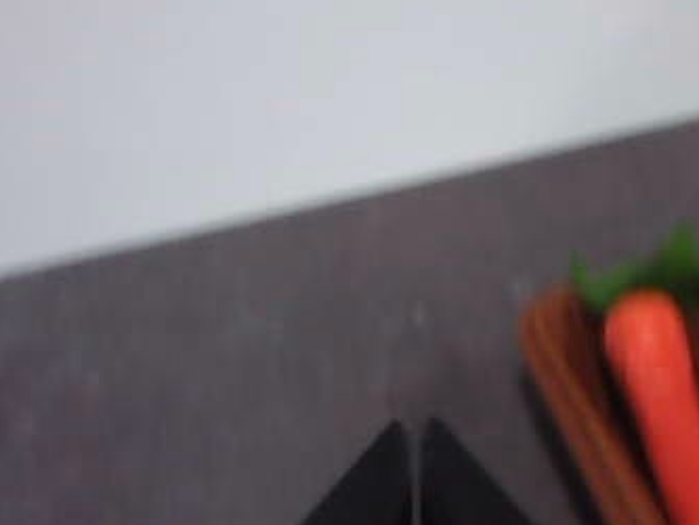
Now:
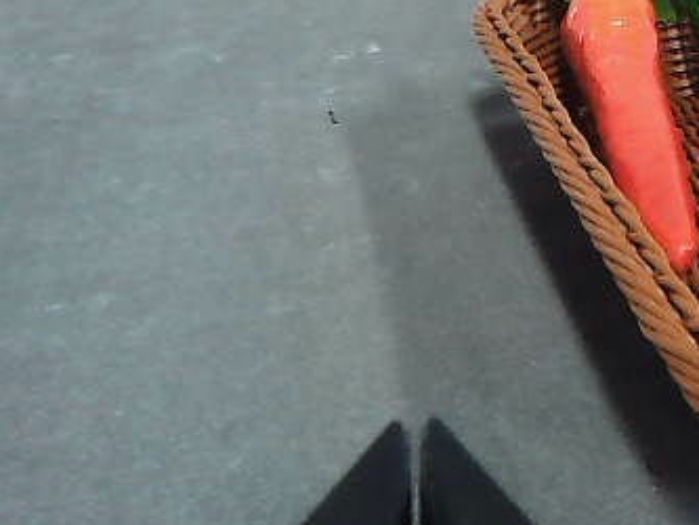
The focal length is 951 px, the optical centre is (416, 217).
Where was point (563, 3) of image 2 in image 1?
[598, 314]
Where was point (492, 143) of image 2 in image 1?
[543, 432]
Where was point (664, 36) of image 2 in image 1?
[694, 334]
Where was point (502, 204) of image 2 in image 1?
[560, 509]
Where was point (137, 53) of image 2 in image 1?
[202, 331]
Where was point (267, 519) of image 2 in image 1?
out of view
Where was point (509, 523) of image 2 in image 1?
on the gripper
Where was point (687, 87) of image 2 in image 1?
out of view
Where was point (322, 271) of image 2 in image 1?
out of view
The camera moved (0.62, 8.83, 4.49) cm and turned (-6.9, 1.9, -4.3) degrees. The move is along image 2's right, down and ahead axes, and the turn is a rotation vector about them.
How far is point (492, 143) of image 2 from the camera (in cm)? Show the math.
Match in image 1: (543, 432)
Lens distortion: small
Corrected for the turn = (543, 432) rotated by (6.9, -1.9, 4.3) degrees = (497, 321)
Parallax in y = 321 − 143 = 178 px
Pixels from centre = 321 − 217 = 104 px
Depth = (focal length × move down − pixels from centre × move ahead) ÷ parallax = (951 × 8.83 − 104 × 4.49) ÷ 178 = (8397.33 − 466.96) ÷ 178 = 7930.37 ÷ 178 = 44.6 cm
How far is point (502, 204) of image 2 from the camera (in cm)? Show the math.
Match in image 1: (560, 509)
Lens distortion: small
Corrected for the turn = (560, 509) rotated by (6.9, -1.9, 4.3) degrees = (507, 395)
Parallax in y = 395 − 204 = 191 px
Pixels from centre = 395 − 217 = 178 px
Depth = (focal length × move down − pixels from centre × move ahead) ÷ parallax = (951 × 8.83 − 178 × 4.49) ÷ 191 = (8397.33 − 799.22) ÷ 191 = 7598.11 ÷ 191 = 39.8 cm
